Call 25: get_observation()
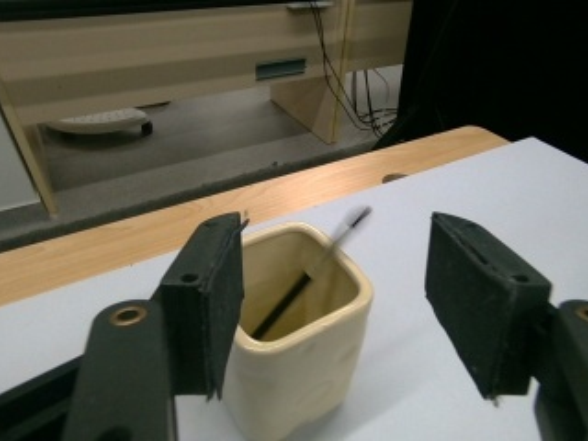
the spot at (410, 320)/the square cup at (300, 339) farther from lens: The spot at (410, 320)
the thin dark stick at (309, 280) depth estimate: 0.27 metres
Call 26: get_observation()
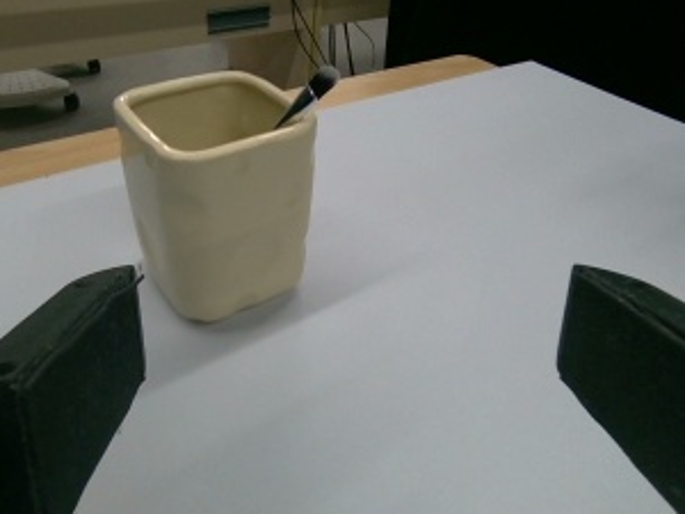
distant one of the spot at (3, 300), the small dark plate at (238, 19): The small dark plate at (238, 19)
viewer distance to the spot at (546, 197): 0.41 metres
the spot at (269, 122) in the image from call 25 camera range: 1.99 metres
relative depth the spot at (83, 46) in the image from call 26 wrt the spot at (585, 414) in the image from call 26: 1.01 metres
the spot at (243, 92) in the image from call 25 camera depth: 2.26 metres
